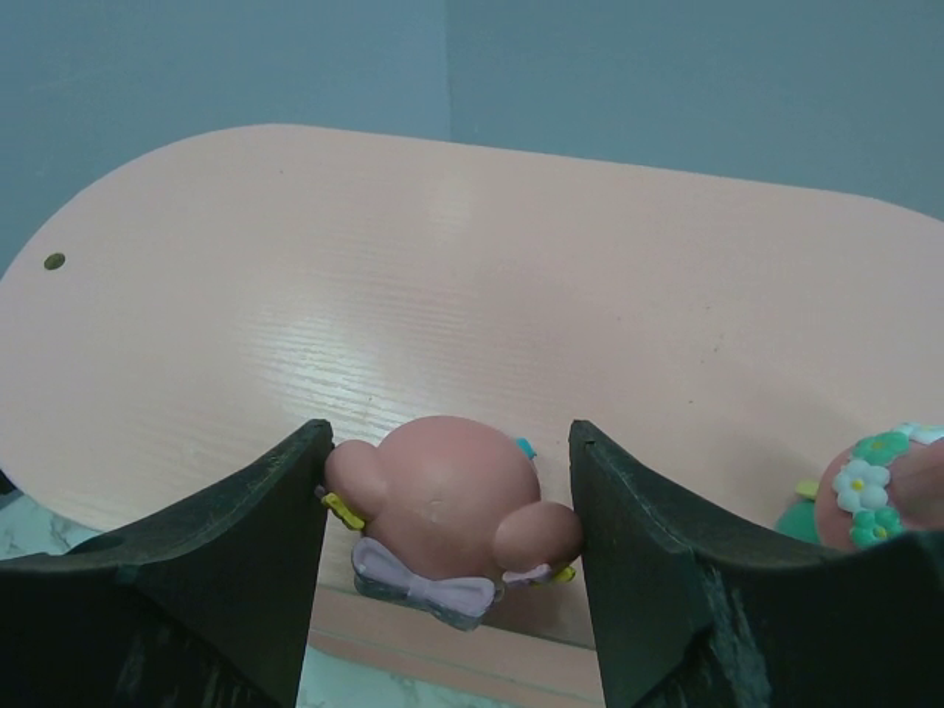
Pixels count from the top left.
How wide must the gripper open to fit around the pink figurine at pixel column 444, row 505 (m)? Tell me briefly.

Something like 0.04 m.

Depth estimate for the pink figurine at pixel column 444, row 505, please. I need it in m. Tell me briefly.

About 0.12 m from the camera.

Can you tell how far the lilac bow at pixel column 466, row 596 is from the camera (m)? Answer in a sentence.

The lilac bow at pixel column 466, row 596 sits about 0.12 m away.

